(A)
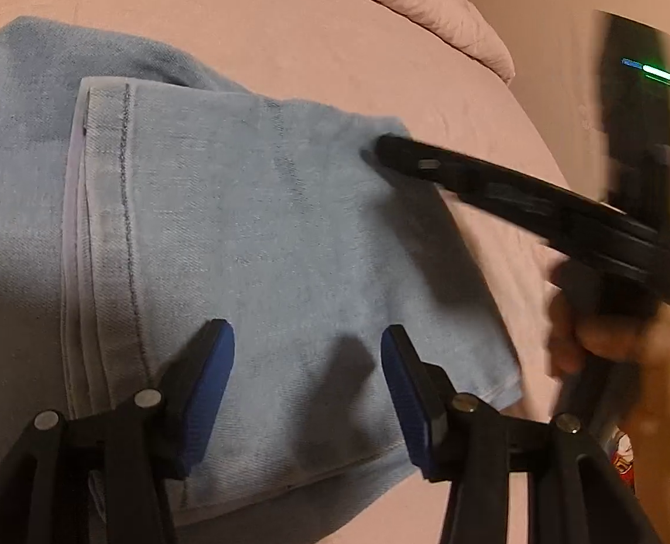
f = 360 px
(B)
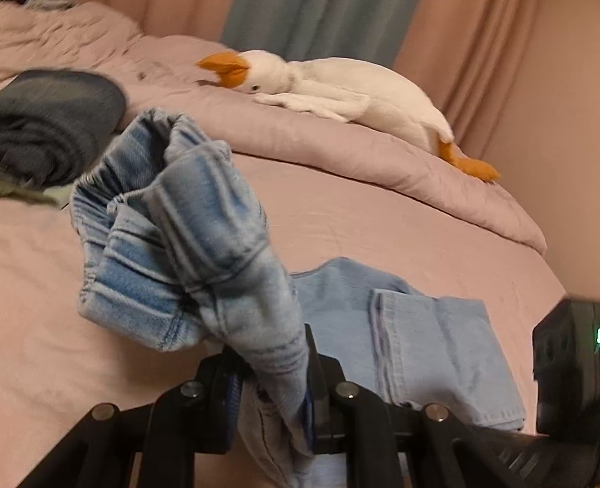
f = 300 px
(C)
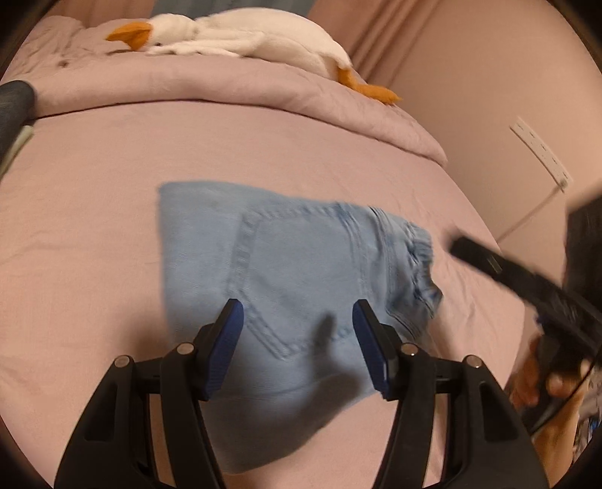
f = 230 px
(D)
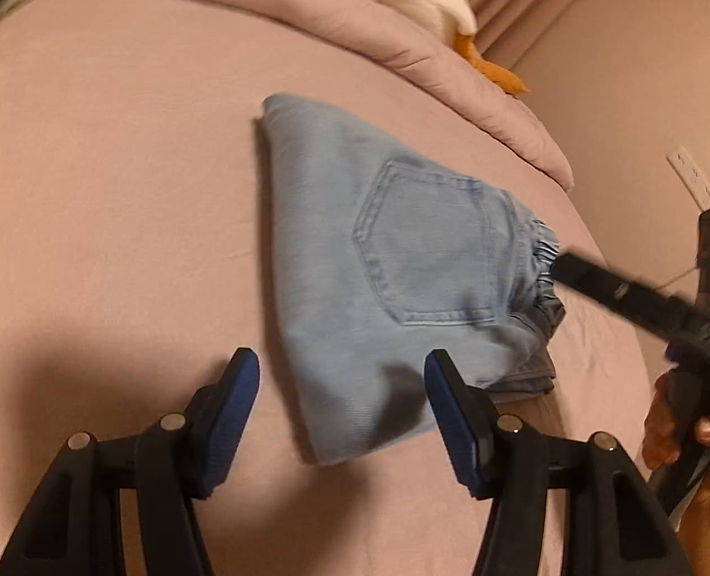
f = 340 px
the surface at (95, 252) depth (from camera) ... 111mm
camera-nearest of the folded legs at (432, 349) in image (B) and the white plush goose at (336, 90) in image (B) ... The folded legs
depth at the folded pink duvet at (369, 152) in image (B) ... 533mm
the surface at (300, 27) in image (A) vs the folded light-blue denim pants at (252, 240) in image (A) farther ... The surface at (300, 27) in image (A)
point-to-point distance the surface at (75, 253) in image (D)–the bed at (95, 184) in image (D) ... 40mm
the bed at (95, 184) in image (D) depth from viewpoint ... 122mm
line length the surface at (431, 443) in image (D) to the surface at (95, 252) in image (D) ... 181mm
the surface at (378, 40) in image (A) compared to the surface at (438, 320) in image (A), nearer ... The surface at (438, 320) in image (A)
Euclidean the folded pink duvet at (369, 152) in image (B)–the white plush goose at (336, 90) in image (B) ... 232mm
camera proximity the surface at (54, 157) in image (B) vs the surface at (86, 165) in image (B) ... The surface at (54, 157) in image (B)
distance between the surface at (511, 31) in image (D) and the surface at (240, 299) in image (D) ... 1722mm
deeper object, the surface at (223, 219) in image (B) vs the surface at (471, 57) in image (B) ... The surface at (471, 57) in image (B)
